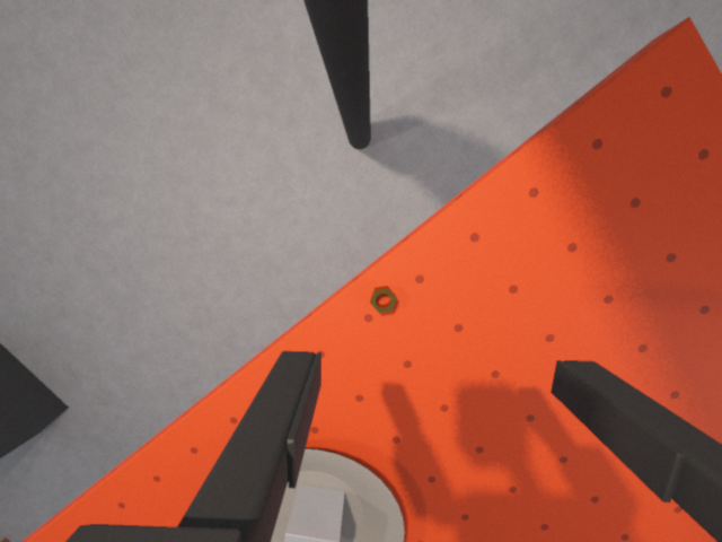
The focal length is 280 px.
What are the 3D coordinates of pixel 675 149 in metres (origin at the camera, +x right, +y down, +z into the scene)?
(0.233, -0.090, 0.209)

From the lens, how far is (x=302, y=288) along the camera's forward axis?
1.22 m

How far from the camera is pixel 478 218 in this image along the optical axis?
0.737ft

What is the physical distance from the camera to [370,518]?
0.902ft

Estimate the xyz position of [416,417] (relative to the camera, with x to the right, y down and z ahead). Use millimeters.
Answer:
(51, 135, 260)

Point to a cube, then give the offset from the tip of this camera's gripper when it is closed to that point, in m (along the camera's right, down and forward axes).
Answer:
[315,515], offset (-0.067, 0.178, 0.147)

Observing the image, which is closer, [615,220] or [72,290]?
[615,220]

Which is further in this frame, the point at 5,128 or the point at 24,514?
the point at 24,514

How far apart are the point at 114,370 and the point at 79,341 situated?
205 mm

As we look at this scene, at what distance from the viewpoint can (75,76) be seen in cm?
109.9

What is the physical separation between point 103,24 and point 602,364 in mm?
1750

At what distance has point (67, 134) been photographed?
3.746ft

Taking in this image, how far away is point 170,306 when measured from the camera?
49.74 inches

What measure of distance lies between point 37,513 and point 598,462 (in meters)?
2.59

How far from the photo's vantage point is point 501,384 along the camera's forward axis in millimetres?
251

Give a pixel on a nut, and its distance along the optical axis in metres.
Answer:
[388, 304], 0.235 metres

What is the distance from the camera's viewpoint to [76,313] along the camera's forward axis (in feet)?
4.23

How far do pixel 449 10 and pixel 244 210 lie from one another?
1060mm

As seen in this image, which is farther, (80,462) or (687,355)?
(80,462)
